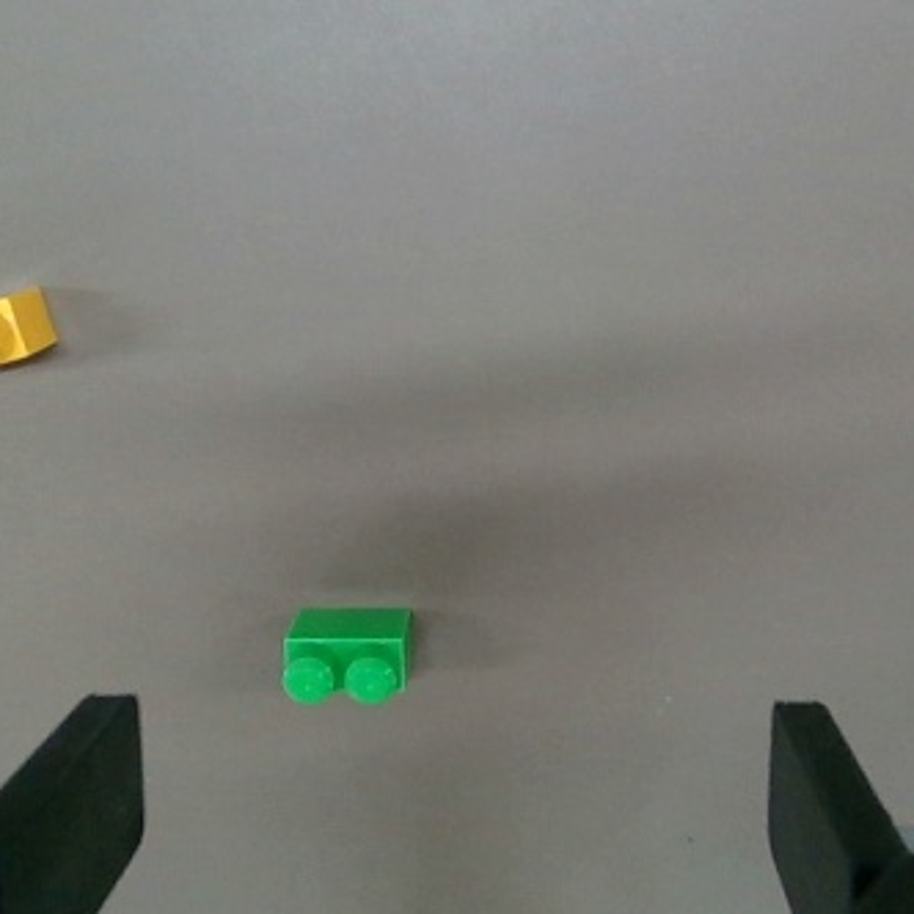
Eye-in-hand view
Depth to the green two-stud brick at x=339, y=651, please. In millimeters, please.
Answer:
The range from the camera to the green two-stud brick at x=339, y=651 is 555 mm.
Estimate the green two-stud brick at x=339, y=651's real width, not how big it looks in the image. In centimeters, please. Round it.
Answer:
The real-world width of the green two-stud brick at x=339, y=651 is close to 6 cm.
